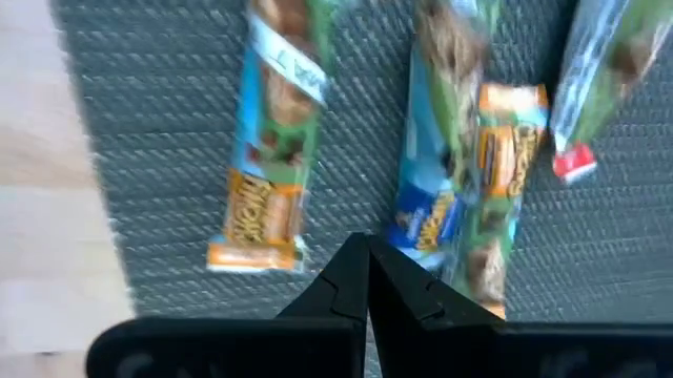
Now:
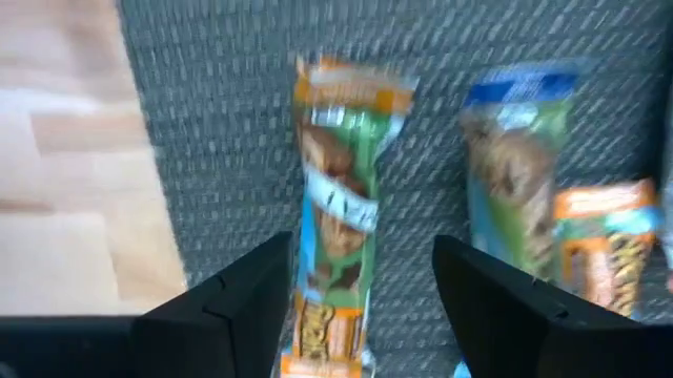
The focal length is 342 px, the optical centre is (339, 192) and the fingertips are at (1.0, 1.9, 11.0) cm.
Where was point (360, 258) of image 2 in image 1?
[304, 131]
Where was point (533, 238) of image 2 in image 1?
[463, 118]
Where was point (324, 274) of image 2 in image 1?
[267, 144]
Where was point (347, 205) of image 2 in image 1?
[297, 66]
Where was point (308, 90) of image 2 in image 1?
out of view
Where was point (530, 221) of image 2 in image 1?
[464, 99]
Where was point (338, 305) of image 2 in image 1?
[277, 181]
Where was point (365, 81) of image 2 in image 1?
out of view
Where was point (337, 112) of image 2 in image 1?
out of view
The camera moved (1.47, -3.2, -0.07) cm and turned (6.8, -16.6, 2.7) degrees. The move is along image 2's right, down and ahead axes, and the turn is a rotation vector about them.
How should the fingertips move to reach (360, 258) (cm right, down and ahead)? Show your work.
In image 1: (304, 131)
Lens distortion: small
Without the rotation = (304, 131) rotated by (-6.8, 16.6, -2.7) degrees = (402, 171)
Shift in y = 171 - 258 = -87 px
Pixels from centre = 171 - 192 = -21 px
Depth = (focal length · move down - pixels from centre · move ahead) / shift = (342 · (-3.2) - (-21) · (-0.07)) / (-87) = (-1094.4 - 1.47) / (-87) = -1095.87 / (-87) = 12.6 cm
Right of the camera = (x - centre x) · depth / focal length = (360 - 339) · 12.6 / 342 = 0.8 cm
Down from the camera = (y - centre y) · depth / focal length = (258 - 192) · 12.6 / 342 = 2.4 cm
From the fingertips = (right, down, depth) - fingertips = (0.8, 2.4, 12.6) - (1.0, 1.9, 11.0) = (-0.2, 0.5, 1.6) cm
Between the fingers? maybe
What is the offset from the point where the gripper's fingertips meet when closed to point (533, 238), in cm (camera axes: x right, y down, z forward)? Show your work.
In image 1: (463, 118)
Lens distortion: small
Without the rotation = (463, 118) rotated by (-6.8, 16.6, -2.7) degrees = (584, 142)
Shift in y = 142 - 238 = -96 px
Pixels from centre = 142 - 192 = -50 px
Depth = (focal length · move down - pixels from centre · move ahead) / shift = (342 · (-3.2) - (-50) · (-0.07)) / (-96) = (-1094.4 - 3.5) / (-96) = -1097.9 / (-96) = 11.4 cm
Right of the camera = (x - centre x) · depth / focal length = (533 - 339) · 11.4 / 342 = 6.5 cm
Down from the camera = (y - centre y) · depth / focal length = (238 - 192) · 11.4 / 342 = 1.5 cm
From the fingertips = (right, down, depth) - fingertips = (6.5, 1.5, 11.4) - (1.0, 1.9, 11.0) = (5.5, -0.4, 0.4) cm
Between the fingers? no
